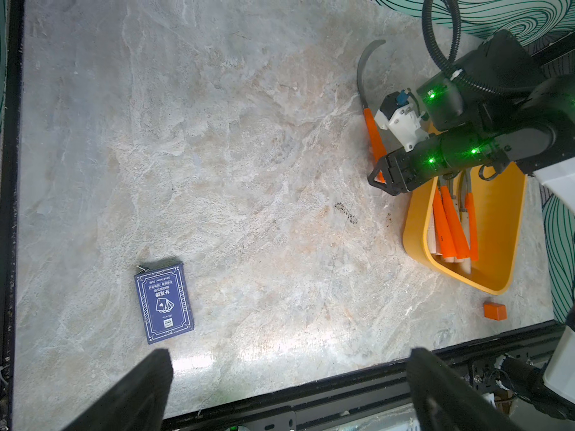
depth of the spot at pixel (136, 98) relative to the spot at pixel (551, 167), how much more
12.3 cm
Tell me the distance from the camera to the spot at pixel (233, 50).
42.2 cm
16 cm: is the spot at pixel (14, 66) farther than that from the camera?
yes
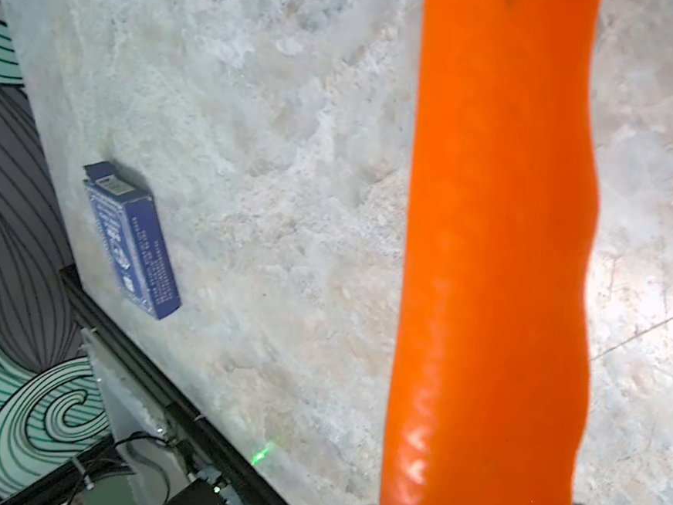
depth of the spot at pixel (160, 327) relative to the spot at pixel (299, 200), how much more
23.6 cm
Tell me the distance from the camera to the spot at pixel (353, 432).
31.9 cm
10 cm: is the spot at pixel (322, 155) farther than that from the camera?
yes
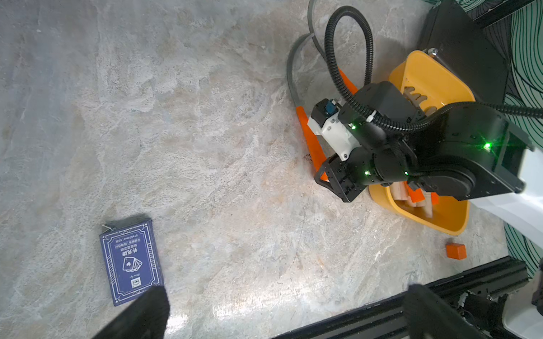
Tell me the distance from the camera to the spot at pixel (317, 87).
49.7 cm
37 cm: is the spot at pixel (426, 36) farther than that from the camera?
yes
